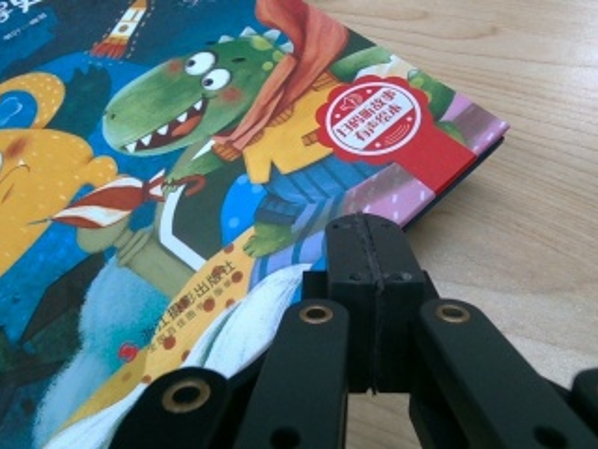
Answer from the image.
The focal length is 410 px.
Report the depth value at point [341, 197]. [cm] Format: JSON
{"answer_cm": 10.7}
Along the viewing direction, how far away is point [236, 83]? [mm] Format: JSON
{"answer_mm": 149}
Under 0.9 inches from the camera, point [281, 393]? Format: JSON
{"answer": false}
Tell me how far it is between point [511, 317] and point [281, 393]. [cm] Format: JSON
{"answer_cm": 9.5}
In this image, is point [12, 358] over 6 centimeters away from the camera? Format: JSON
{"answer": true}
